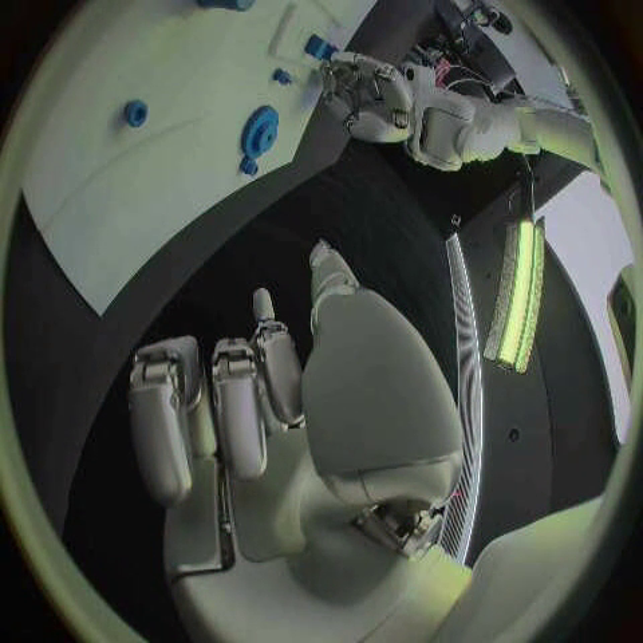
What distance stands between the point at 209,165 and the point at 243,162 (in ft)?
0.196

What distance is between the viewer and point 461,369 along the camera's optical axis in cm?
117.6

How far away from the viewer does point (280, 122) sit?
0.208 meters

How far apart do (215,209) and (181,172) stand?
4.30 inches

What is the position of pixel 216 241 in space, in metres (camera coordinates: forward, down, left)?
(0.295, -0.119, 0.188)

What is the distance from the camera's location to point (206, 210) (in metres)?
0.215

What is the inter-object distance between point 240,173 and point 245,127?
0.067 m

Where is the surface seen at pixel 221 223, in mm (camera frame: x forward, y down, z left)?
(273, -138, 166)

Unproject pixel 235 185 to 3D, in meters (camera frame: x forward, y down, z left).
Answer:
(0.228, -0.165, 0.124)

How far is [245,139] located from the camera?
16.8cm

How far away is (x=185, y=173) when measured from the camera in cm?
13.2

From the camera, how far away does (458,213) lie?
5.926 feet

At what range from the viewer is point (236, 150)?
0.177 metres

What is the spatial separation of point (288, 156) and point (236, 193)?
0.138m

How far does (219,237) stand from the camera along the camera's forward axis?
29.5 centimetres

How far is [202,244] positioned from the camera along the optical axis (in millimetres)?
258
